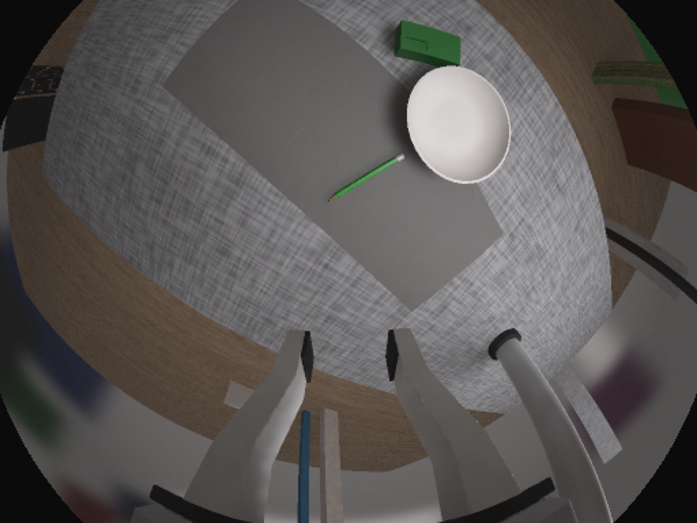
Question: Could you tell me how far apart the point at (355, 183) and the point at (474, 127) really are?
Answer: 178 mm

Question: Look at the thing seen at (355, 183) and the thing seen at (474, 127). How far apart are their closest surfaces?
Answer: 22 mm

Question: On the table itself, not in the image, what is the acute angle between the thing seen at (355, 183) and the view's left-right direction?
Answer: 32°

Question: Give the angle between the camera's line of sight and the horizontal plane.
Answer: 63°

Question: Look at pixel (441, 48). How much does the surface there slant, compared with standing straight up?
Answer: 90°

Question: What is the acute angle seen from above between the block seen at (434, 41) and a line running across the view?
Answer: 4°

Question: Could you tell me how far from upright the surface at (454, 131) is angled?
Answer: 90°

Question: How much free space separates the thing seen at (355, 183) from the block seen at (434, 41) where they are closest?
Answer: 127 mm

